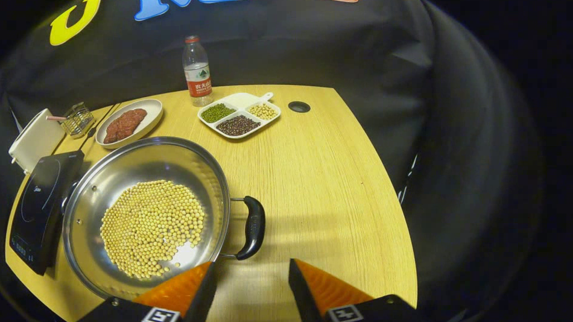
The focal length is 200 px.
Please report the distance between the lens and the spot at pixel <257, 164>. [centimetres] Write numbers in words. -> Thirty-two centimetres.
Camera distance of the spot at pixel <304, 191> (centimetres)? Write numbers in words. -> Twenty-nine centimetres.
What's the distance from my viewpoint to the spot at pixel <180, 233> (centimetres)? Write numbers in words. -> Twenty-one centimetres.
How far does the spot at pixel <324, 149> lie from the point of view of this shot (centimetres)? Write numbers in words. -> Thirty-six centimetres.
Distance from camera: which is greater, the spot at pixel <251, 179> or the spot at pixel <183, 137>? -> The spot at pixel <183, 137>.
Depth estimate for the spot at pixel <380, 97>, please. [centimetres] Write numbers in words. -> Fifty-seven centimetres.
